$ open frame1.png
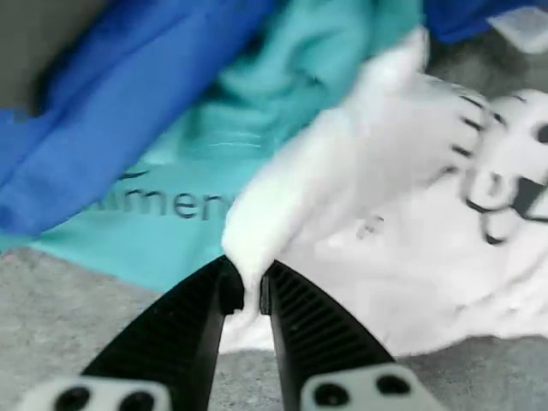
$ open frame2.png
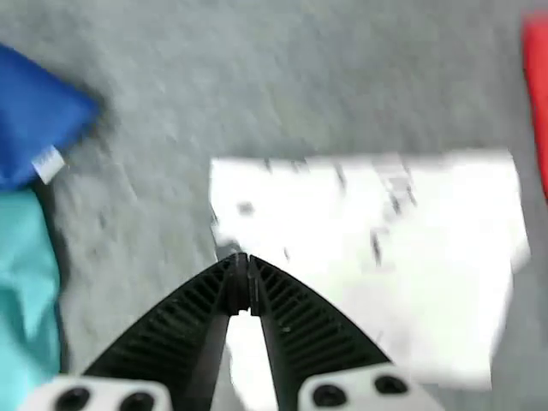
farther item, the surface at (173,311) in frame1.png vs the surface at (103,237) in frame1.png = The surface at (103,237) in frame1.png.
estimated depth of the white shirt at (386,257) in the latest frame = 237 mm.
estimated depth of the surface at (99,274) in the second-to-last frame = 209 mm.
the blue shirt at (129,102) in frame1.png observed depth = 112 mm.
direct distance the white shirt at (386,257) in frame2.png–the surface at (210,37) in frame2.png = 163 mm.
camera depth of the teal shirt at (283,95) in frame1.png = 126 mm.
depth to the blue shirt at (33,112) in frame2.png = 201 mm.
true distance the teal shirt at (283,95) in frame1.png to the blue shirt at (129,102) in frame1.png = 47 mm.
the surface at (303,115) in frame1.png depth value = 134 mm.
